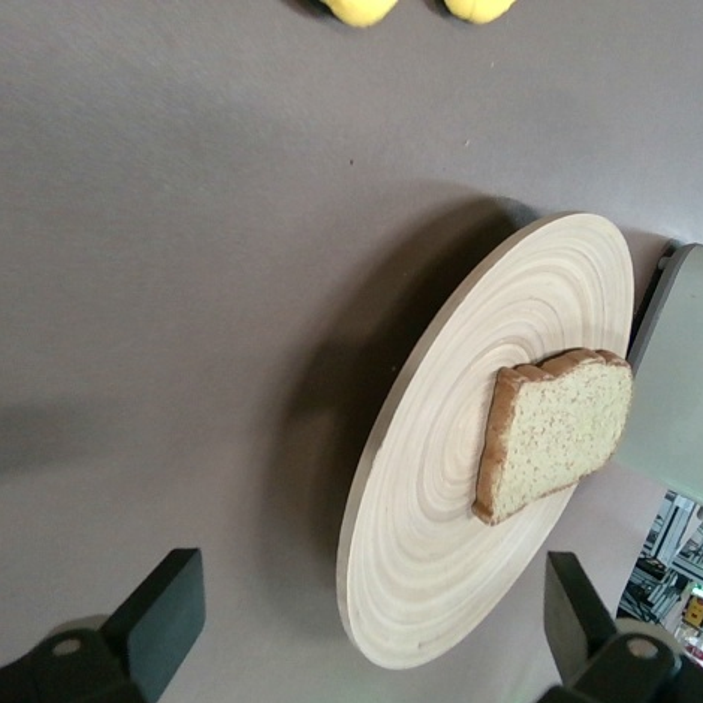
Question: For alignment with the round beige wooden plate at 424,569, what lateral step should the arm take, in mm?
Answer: right by 19 mm

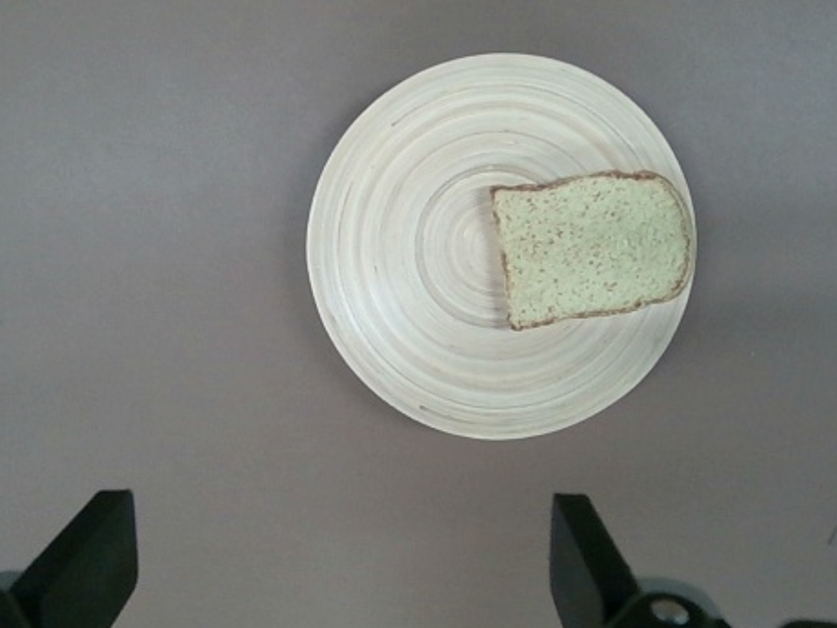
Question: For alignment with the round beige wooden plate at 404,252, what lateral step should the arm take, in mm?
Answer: right by 23 mm

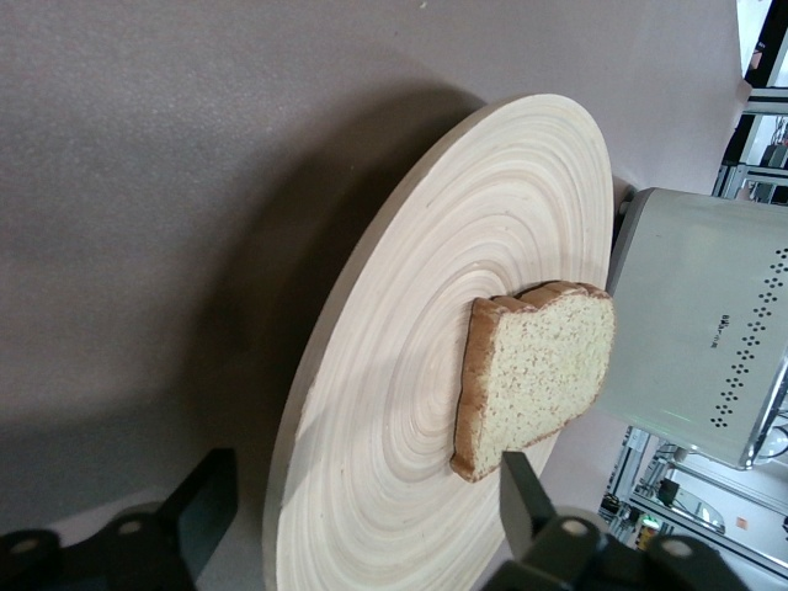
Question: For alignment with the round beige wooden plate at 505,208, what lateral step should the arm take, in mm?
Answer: right by 65 mm

